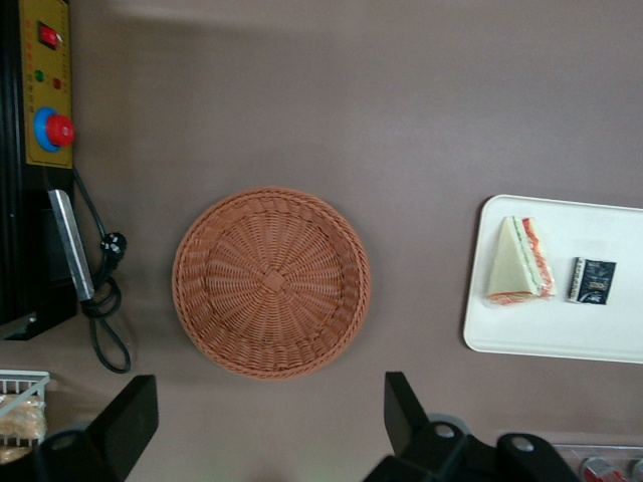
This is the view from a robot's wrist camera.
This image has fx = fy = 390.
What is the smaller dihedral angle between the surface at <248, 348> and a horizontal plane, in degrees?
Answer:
38 degrees
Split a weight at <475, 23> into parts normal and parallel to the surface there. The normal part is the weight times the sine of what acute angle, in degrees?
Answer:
90 degrees
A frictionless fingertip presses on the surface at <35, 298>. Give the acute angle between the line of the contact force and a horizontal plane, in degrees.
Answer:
2 degrees
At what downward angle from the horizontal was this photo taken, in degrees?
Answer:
82 degrees
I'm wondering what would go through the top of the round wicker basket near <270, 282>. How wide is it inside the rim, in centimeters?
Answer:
27.5 centimetres
